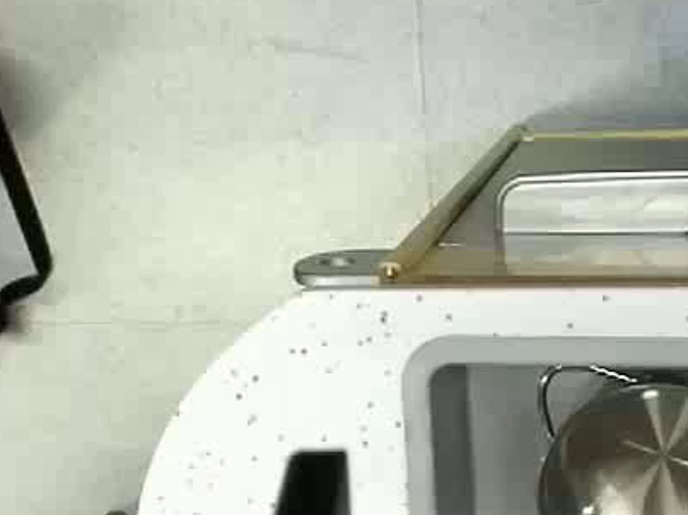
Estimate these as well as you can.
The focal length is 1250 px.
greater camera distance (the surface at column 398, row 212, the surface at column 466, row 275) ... The surface at column 398, row 212
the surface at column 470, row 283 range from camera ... 2.2 feet
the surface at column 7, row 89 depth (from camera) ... 4.5 feet
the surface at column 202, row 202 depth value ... 4.4 feet
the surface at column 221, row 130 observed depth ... 4.3 feet
